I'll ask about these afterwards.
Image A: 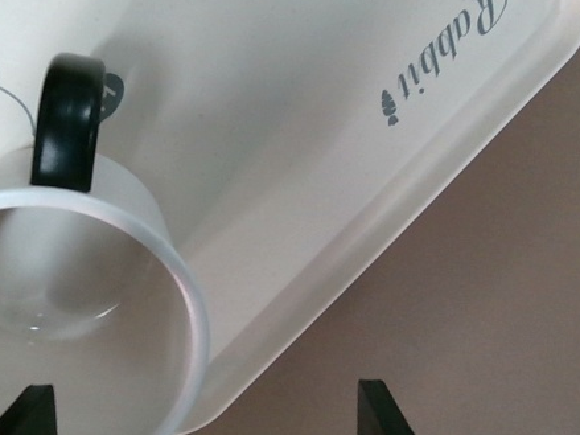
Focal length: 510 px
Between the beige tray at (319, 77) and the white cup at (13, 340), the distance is 17 cm.
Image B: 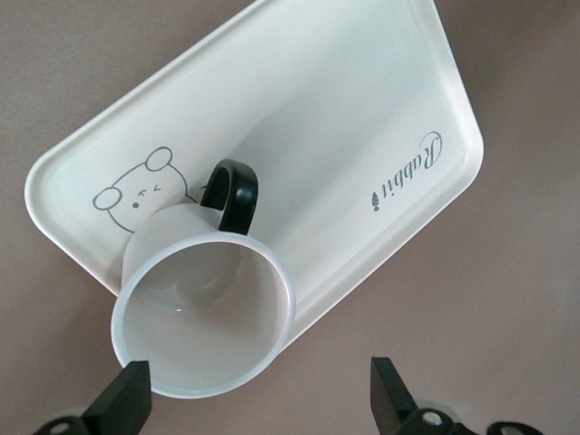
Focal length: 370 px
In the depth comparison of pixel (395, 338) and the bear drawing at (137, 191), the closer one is the bear drawing at (137, 191).
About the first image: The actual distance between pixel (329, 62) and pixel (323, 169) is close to 5 cm.
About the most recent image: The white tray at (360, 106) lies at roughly 29 cm from the camera.
